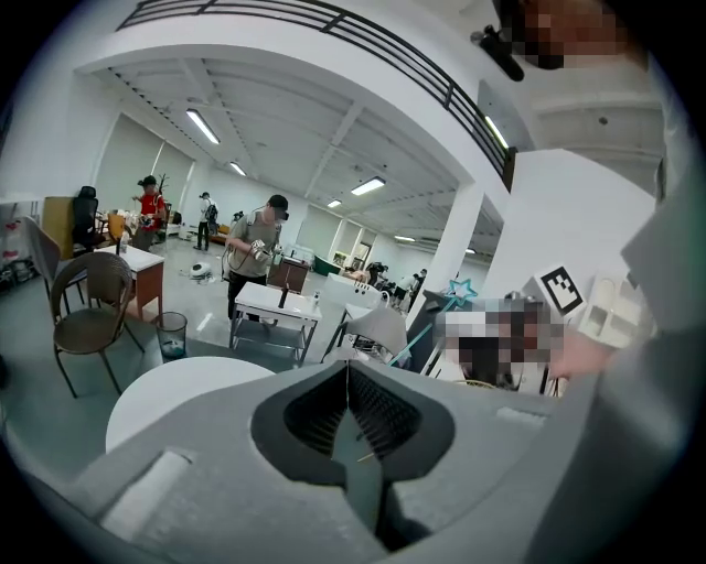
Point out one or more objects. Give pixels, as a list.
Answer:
- star [459, 292]

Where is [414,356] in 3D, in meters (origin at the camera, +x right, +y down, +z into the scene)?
(0.516, 0.614, 1.203)

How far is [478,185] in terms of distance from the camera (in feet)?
4.930

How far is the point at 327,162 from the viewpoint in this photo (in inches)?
110.55

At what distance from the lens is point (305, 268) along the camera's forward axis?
11.306 ft

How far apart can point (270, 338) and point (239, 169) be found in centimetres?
508.0

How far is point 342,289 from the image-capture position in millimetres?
4200

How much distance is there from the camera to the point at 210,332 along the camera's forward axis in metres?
1.542

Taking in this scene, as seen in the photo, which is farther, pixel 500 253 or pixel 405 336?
pixel 500 253

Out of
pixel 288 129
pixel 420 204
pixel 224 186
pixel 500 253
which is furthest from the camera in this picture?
pixel 224 186

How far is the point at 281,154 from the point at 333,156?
1380mm

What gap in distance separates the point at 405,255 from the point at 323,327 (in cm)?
369.4

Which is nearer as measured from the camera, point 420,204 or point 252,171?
point 420,204

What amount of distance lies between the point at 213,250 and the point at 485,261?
7.868 m

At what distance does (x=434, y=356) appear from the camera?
1043 mm

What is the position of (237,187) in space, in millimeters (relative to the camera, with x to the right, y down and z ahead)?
(-3568, -2945, 4359)

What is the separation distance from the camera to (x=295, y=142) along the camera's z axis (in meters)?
2.470

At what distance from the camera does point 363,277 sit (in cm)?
465.6
